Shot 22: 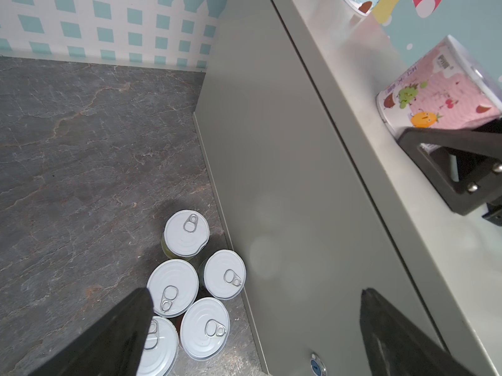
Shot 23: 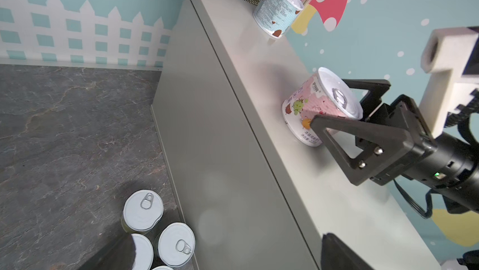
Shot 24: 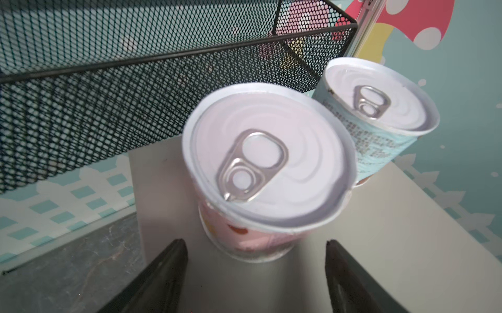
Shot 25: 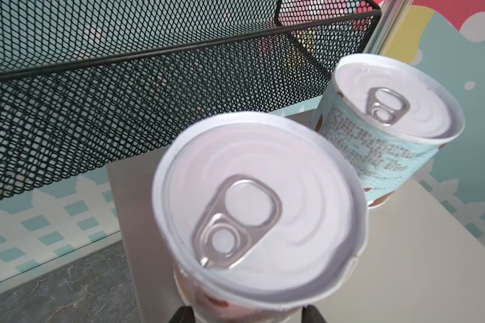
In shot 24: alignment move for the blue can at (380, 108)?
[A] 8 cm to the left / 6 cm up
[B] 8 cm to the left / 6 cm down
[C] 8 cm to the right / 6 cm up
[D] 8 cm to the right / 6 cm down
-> C
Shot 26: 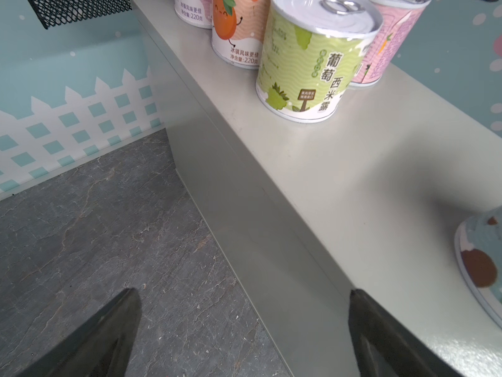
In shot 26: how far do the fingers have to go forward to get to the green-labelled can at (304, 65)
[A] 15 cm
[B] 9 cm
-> B
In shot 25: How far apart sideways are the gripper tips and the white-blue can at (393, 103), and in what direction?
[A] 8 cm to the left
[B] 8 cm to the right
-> B
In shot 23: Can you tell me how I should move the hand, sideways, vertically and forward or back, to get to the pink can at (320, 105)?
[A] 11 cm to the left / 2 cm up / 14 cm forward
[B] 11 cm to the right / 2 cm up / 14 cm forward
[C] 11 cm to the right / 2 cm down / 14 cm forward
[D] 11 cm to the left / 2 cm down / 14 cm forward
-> B
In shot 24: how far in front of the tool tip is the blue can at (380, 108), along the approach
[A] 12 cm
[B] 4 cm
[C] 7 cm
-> B
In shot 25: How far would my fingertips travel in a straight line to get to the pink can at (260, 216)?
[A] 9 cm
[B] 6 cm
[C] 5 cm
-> C
